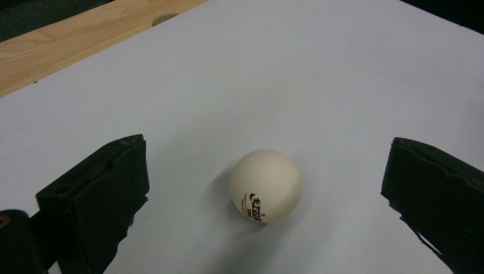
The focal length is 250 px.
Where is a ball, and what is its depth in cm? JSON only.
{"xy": [266, 184], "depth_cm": 12.2}
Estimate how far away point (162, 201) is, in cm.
14.6
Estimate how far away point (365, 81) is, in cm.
23.5
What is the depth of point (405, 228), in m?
0.155
